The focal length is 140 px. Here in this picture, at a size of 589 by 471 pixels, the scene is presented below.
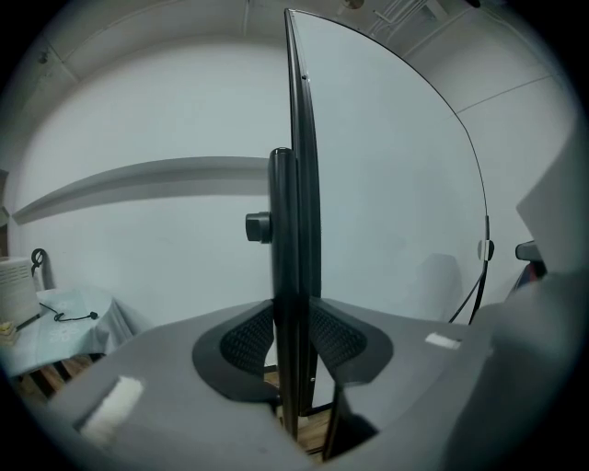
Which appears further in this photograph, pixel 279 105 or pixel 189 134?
pixel 279 105

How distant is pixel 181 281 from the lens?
62.1 centimetres

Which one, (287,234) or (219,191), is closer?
(287,234)

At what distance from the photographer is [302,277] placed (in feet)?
0.33

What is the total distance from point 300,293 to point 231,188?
79.1cm

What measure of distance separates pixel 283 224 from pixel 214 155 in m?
0.74

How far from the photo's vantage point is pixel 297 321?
0.10m

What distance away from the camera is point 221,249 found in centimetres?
71.1

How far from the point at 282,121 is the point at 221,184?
0.53 metres

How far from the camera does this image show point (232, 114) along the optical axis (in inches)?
23.98

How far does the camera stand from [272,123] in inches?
27.20

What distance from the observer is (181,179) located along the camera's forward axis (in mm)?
626

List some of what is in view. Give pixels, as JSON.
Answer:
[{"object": "dark knob", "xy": [259, 225]}]

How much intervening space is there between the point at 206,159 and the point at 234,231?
415mm

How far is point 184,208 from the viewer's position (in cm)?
63.7

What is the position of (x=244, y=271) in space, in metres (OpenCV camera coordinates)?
(-0.282, 0.219, 0.756)

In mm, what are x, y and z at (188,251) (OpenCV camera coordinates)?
(-568, 96, 642)

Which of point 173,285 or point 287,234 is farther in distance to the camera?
point 173,285
